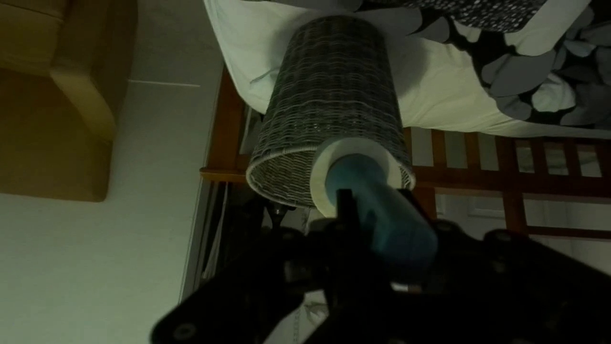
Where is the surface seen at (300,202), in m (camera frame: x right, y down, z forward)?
(-0.016, 0.058, 0.707)

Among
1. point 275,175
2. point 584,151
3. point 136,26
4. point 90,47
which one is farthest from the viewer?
point 136,26

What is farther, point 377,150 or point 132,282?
point 132,282

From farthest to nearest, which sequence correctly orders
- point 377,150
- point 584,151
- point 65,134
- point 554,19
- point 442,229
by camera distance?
1. point 65,134
2. point 584,151
3. point 554,19
4. point 377,150
5. point 442,229

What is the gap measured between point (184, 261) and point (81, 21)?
103.7 cm

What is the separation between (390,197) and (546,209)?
1.14 m

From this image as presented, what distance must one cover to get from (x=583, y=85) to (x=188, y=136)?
5.447 ft

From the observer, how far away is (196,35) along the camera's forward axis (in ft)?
6.22

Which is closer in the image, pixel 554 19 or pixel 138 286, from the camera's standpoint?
pixel 554 19

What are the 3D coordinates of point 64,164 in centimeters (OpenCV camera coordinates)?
(-104.0, -4.1, 149.5)

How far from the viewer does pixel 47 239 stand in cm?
158.3

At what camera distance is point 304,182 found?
0.72 metres

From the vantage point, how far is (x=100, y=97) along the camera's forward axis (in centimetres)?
131.1

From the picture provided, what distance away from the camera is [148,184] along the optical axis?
1.72 metres

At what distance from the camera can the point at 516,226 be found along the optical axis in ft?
3.28

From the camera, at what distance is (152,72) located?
1.94 m

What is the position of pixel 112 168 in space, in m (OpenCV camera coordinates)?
(-0.966, -0.023, 1.726)

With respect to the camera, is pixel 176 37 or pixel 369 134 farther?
pixel 176 37

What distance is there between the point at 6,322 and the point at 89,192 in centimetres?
64.3

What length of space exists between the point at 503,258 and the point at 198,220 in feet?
5.65

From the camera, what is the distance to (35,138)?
4.808 ft

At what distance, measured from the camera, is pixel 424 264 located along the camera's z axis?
0.11 metres

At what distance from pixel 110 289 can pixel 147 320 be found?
218 mm
